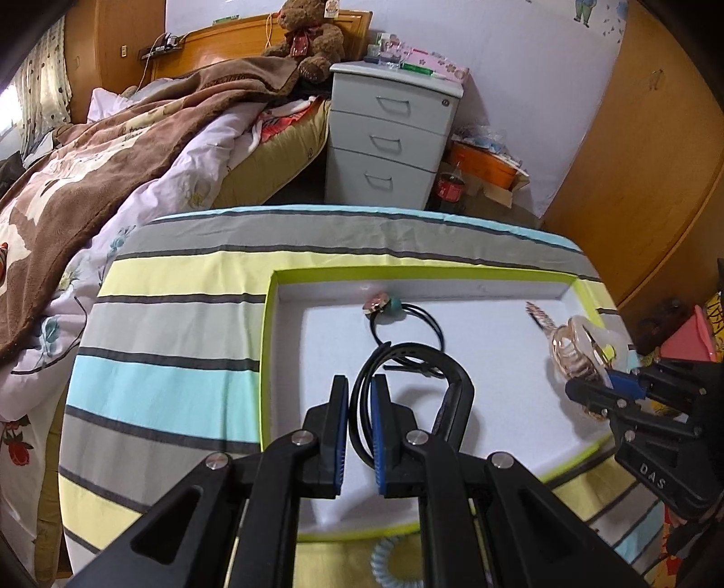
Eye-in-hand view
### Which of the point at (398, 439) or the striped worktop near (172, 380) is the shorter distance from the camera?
The point at (398, 439).

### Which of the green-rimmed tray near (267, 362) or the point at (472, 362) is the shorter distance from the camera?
The green-rimmed tray near (267, 362).

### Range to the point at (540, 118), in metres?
0.799 m.

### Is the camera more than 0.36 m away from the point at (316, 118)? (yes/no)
Yes.

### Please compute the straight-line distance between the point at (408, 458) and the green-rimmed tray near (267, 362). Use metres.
0.093 m.

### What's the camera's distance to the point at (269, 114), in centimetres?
63.3 cm.

